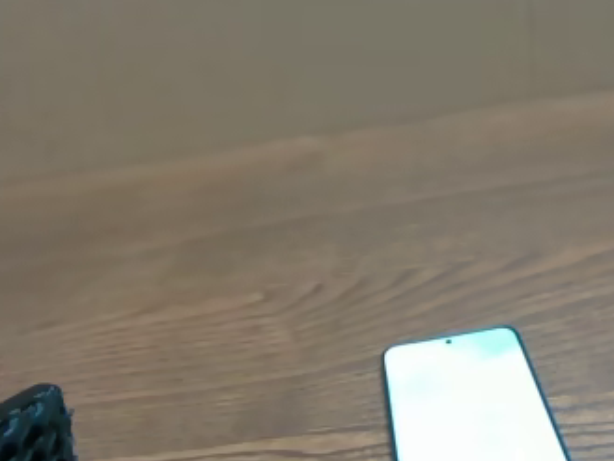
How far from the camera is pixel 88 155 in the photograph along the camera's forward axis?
25.99 inches

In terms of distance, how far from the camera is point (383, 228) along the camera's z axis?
0.452 metres

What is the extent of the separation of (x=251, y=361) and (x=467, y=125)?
330 mm

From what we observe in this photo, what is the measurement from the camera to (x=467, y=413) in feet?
0.938

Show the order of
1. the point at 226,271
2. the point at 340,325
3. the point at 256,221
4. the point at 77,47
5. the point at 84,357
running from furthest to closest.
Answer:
1. the point at 77,47
2. the point at 256,221
3. the point at 226,271
4. the point at 84,357
5. the point at 340,325

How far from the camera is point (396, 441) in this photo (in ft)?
0.928

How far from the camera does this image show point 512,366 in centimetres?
30.3

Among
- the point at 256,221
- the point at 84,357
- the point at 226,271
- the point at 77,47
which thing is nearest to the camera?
the point at 84,357

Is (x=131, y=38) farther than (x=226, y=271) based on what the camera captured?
Yes

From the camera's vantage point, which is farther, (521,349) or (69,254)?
(69,254)

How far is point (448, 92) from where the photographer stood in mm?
597

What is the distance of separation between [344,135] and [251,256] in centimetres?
20.3

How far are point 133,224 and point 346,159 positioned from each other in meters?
0.196

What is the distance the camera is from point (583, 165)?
1.526 feet

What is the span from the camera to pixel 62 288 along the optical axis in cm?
47.8

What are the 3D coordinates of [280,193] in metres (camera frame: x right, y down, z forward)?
(-0.022, -0.033, 0.533)

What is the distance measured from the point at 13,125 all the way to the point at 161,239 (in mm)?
259

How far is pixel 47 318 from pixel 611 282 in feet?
1.237

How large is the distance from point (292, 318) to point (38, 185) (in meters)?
0.397

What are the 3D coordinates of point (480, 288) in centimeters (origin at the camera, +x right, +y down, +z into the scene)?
(10.8, 3.6, 37.1)

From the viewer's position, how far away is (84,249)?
0.522 m

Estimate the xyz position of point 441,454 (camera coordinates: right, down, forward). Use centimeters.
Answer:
(6.1, 10.0, 27.1)
